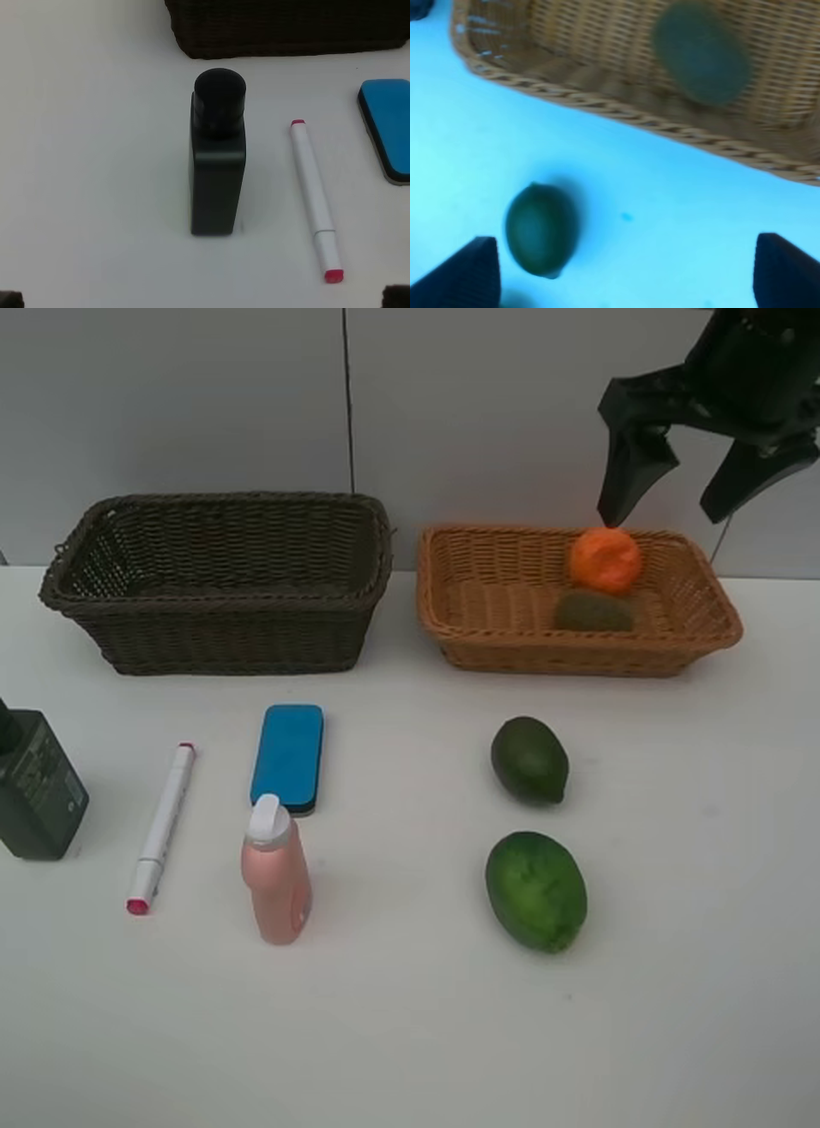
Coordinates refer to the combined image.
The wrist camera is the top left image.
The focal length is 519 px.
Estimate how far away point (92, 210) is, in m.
0.42
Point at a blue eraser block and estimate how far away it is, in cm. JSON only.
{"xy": [403, 128], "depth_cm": 46.2}
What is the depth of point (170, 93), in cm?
50.5
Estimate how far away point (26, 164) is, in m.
0.45
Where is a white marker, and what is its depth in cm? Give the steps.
Location: (313, 198)
Edge pixels: (305, 204), (326, 199)
Apparent size = sqrt((326 - 305)**2 + (204 - 199)**2) = 22 px
Physical size ~ 1.7 cm
Depth = focal length * physical size / apparent size = 519 * 1.7 / 22 = 40.1 cm
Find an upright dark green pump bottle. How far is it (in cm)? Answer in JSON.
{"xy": [219, 161], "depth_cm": 33.2}
